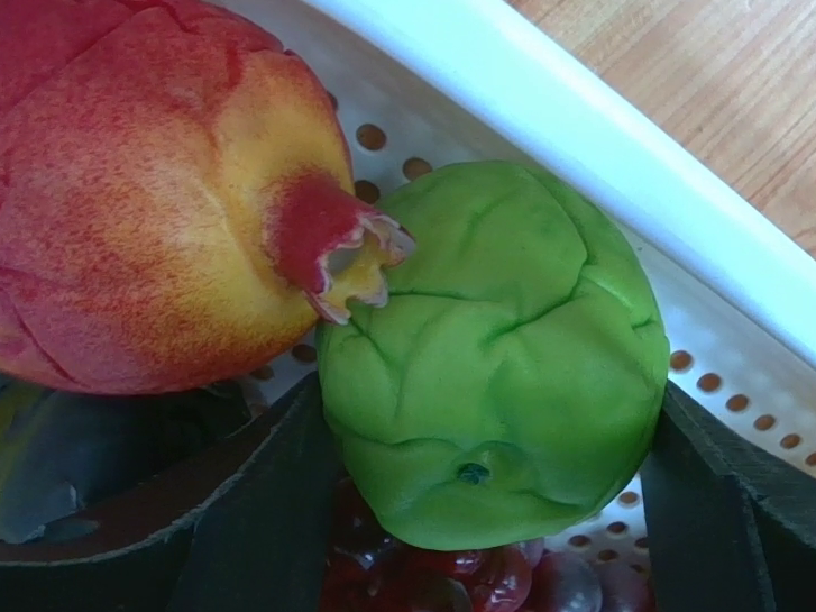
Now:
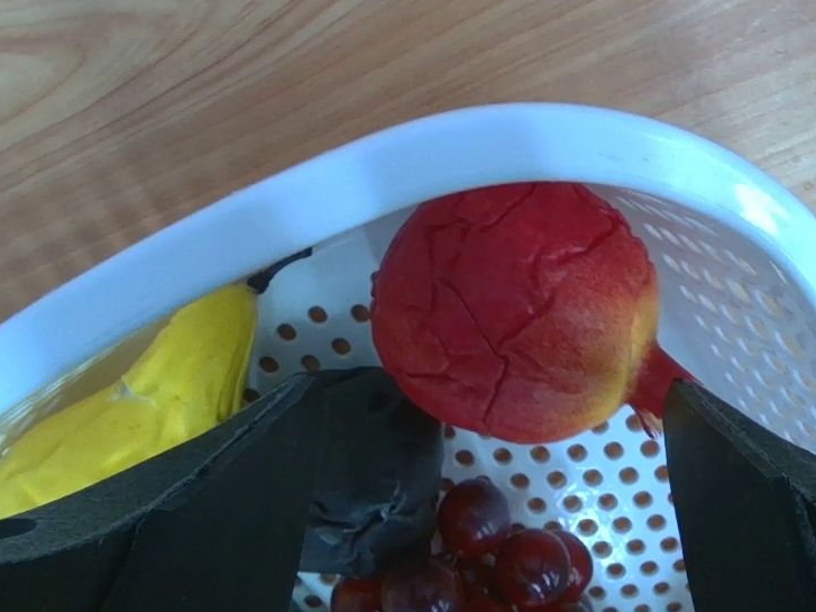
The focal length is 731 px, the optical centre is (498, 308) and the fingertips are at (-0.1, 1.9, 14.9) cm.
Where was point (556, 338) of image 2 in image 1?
[43, 230]
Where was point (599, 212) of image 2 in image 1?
out of view
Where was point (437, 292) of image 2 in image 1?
out of view
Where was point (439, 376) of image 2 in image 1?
out of view
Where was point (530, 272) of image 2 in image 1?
out of view
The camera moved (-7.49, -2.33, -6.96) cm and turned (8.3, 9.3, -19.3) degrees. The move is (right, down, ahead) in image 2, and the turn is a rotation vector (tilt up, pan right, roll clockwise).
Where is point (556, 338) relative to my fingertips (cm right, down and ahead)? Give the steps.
Same point in image 1: (43, 230)
Lens distortion: small
Corrected for the turn = (43, 230) rotated by (-8.3, -9.3, 19.3) degrees = (-86, 150)
Shift in x = -86 − 556 = -642 px
Pixels from centre = -86 − 498 = -584 px
Depth = (focal length × move right − pixels from centre × move ahead) / shift = (731 × (-7.49) − (-584) × (-6.96)) / (-642) = (-5475.19 − 4064.64) / (-642) = -9539.83 / (-642) = 14.9 cm
Right of the camera = (x − centre x) × depth / focal length = (556 − 498) × 14.9 / 731 = 1.2 cm
Down from the camera = (y − centre y) × depth / focal length = (338 − 308) × 14.9 / 731 = 0.6 cm
From the fingertips = (right, down, depth) − fingertips = (1.2, 0.6, 14.9) − (-0.1, 1.9, 14.9) = (1.3, -1.3, 0.0) cm
Between the fingers? maybe
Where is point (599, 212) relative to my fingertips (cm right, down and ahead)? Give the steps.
Same point in image 1: out of view, so can't triangulate
Depth ≈ 15.6 cm
Right of the camera = (x − centre x) × depth / focal length = (599 − 498) × 15.6 / 731 = 2.2 cm
Down from the camera = (y − centre y) × depth / focal length = (212 − 308) × 15.6 / 731 = -2.0 cm
From the fingertips = (right, down, depth) − fingertips = (2.2, -2.0, 15.6) − (-0.1, 1.9, 14.9) = (2.3, -3.9, 0.7) cm
Between the fingers? no
